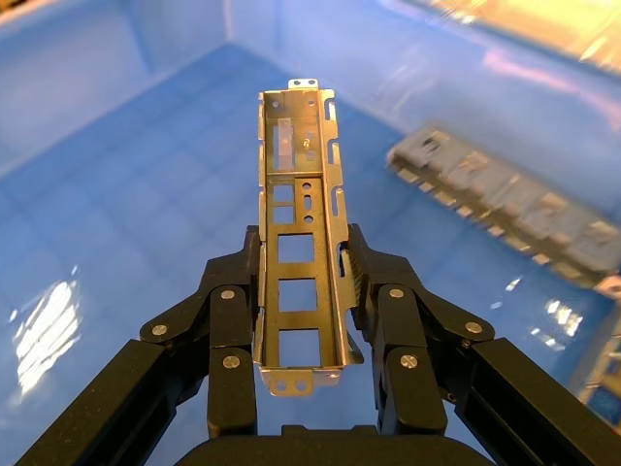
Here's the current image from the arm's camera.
> distance camera point 613,336
Tell me briefly.
Estimated at 178mm.
> distance from camera to the ladder-like strip at pixel 511,208? Tell me briefly.
The depth is 209mm.
> Depth to point 165,193, please. Tell me briefly.
It's roughly 232mm from the lens.
> please estimate depth for point 380,446
Tell me briefly.
Roughly 71mm from the viewpoint.
> Is distance camera to point 405,173 smaller than 600mm? Write 1 for yes and 0 for no.
1
> Which one is closer to the lens, point 369,139 or point 393,241, in this image? Tell me briefly.
Looks like point 393,241.
> Depth estimate for point 560,139, please. Tell me briefly.
It's about 206mm away.
